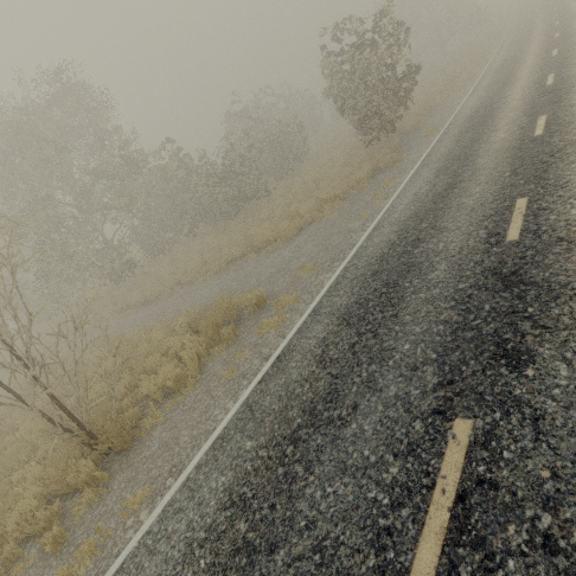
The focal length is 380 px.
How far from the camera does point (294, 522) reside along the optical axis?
13.4ft

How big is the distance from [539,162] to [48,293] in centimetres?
2275

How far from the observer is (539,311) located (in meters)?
4.73

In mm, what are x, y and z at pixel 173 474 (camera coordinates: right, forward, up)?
(-1785, 6083, -2846)

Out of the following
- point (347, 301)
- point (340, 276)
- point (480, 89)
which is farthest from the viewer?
point (480, 89)

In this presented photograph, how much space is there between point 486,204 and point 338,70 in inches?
469

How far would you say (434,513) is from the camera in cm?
349

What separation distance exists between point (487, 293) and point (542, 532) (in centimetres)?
310

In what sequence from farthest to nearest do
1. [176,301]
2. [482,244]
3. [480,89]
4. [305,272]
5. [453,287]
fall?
1. [480,89]
2. [176,301]
3. [305,272]
4. [482,244]
5. [453,287]

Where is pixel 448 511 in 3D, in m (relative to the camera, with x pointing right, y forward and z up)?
(1.33, 3.45, -1.84)

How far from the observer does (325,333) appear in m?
6.84

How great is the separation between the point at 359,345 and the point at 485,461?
2541 millimetres

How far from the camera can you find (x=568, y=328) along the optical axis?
14.2 feet

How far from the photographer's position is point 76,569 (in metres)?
5.32

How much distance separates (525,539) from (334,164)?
737 inches

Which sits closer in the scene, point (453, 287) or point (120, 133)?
point (453, 287)

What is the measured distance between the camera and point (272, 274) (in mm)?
11608

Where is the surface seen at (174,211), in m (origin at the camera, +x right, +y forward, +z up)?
(-7.47, 24.17, 5.10)

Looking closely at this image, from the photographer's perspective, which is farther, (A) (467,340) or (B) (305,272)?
(B) (305,272)

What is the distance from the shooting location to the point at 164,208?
24335 millimetres

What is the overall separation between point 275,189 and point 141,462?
715 inches

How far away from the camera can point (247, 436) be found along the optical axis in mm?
5643

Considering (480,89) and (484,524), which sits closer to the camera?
(484,524)
